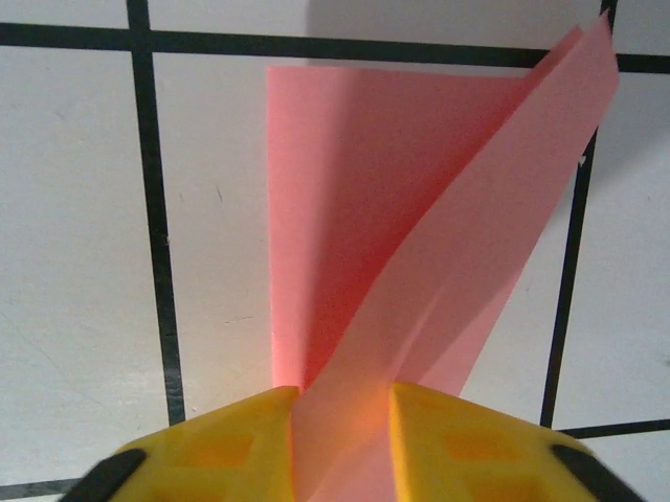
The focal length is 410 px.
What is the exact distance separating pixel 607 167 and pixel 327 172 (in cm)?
7.0

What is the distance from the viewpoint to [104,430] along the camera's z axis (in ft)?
0.321

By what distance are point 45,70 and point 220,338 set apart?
2.53 inches

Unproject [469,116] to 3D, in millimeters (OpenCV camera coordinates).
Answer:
(30, -31, 91)

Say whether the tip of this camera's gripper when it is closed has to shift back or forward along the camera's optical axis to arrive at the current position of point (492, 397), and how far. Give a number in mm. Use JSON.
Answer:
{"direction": "forward", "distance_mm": 19}

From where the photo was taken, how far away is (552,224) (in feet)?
0.335

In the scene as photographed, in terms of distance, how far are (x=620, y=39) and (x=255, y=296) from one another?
10.2 cm

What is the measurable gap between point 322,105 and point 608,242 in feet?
0.265

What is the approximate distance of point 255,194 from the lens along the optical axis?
0.090 metres

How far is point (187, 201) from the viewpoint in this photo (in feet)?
0.288

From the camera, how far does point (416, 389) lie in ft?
0.279

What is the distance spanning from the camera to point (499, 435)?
2.72 inches

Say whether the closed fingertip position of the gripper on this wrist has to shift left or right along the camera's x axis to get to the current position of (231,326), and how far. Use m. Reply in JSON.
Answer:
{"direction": "left", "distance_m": 0.026}

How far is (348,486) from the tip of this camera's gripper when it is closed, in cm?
2.7

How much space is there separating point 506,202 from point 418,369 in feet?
0.148

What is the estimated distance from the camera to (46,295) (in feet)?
0.290

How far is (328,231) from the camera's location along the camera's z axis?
0.093 metres

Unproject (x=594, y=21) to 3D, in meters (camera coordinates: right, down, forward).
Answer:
(0.058, -0.052, 0.091)

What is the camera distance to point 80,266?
88 millimetres

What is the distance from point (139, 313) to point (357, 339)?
0.050 meters

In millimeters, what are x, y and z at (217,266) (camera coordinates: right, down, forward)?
(-26, 2, 92)

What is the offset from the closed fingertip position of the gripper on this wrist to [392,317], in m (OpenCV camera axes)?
(0.011, -0.020, 0.004)
